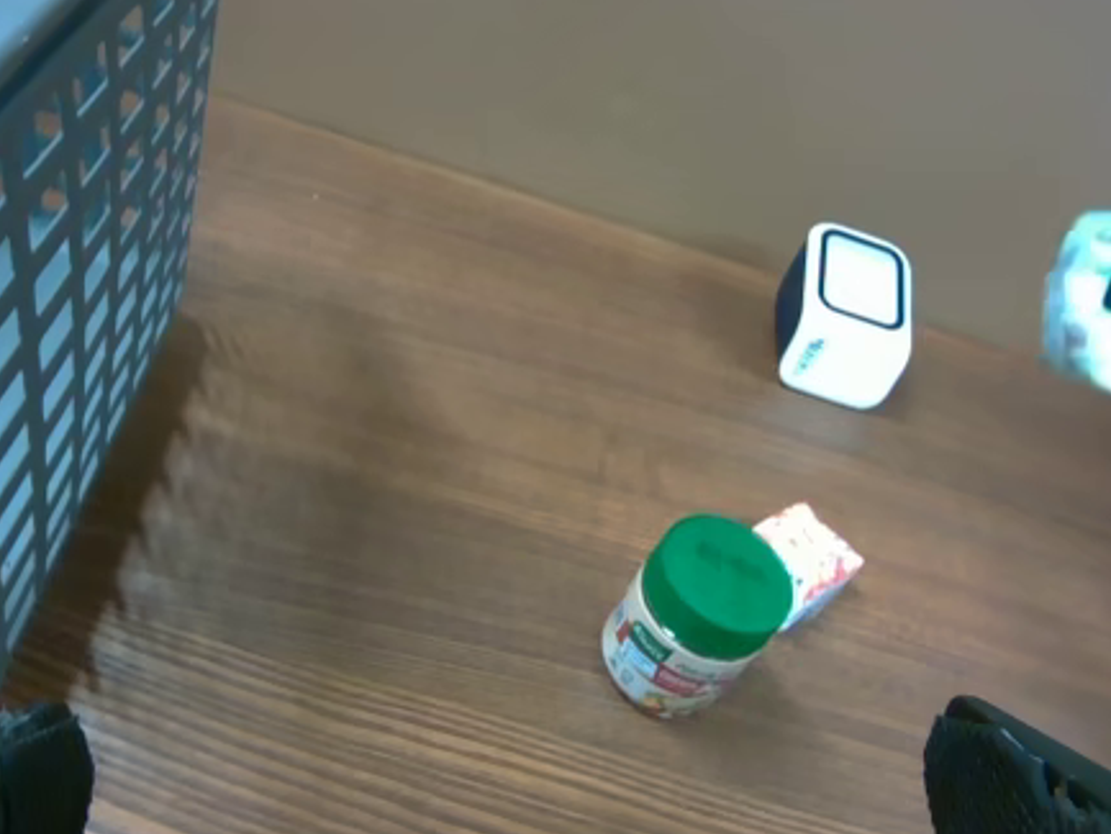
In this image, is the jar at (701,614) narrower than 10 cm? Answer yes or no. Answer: Yes
